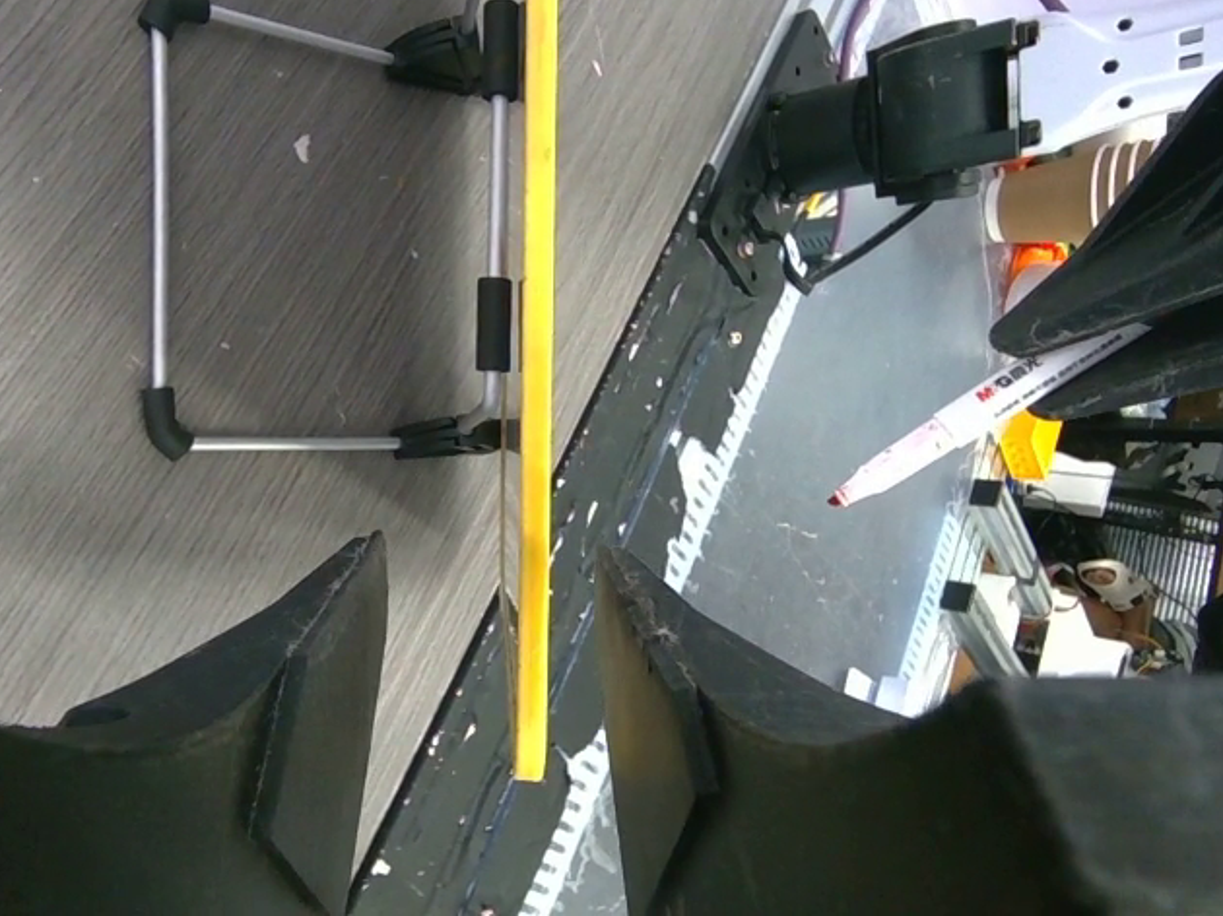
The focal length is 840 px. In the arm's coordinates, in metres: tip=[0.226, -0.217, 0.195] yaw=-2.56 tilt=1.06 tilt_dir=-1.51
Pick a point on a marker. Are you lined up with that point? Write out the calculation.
Marker: pixel (1041, 373)
Where the gripper would land if lowered straight down: (137, 500)
Gap right in the picture ~ 0.118 m
Gap up in the picture ~ 0.036 m
Picture right, in the arm's axes = (cos(yaw), sin(yaw)) = (cos(-2.56), sin(-2.56)) = (-0.836, -0.549)
Picture up, in the arm's axes = (-sin(yaw), cos(yaw)) = (0.549, -0.836)
Move = gap right * picture right + gap up * picture up = 0.118 * (-0.836, -0.549) + 0.036 * (0.549, -0.836) = (-0.079, -0.095) m
New position = tip + move = (0.226, -0.217) + (-0.079, -0.095) = (0.147, -0.312) m
Length of the move = sqrt((-0.079)**2 + (-0.095)**2) = 0.124 m
Lined up (within 0.02 m)? 0.124 >= 0.02, so no
